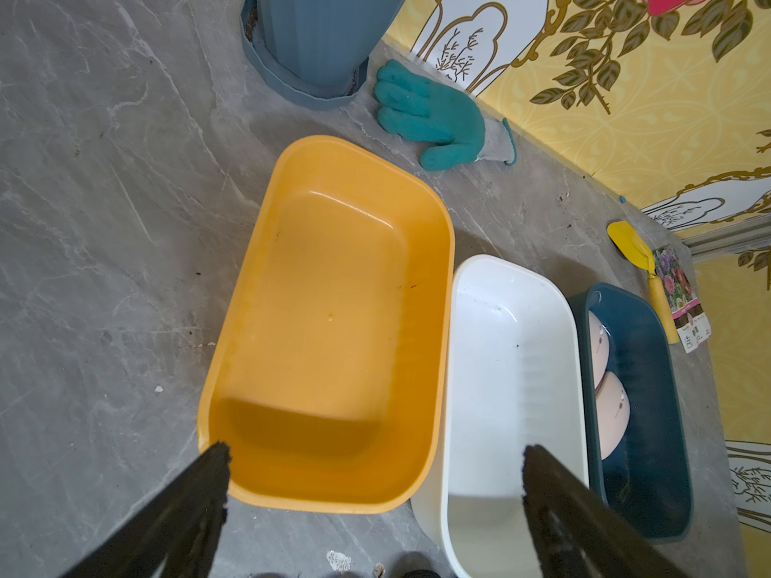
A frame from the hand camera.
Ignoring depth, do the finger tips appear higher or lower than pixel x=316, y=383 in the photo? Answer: Lower.
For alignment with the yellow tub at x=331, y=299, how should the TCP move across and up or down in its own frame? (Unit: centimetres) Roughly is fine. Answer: Left by 4 centimeters, down by 6 centimeters.
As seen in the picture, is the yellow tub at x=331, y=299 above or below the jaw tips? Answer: Above.
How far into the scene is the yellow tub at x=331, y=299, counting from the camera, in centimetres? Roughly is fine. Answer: About 29 centimeters.
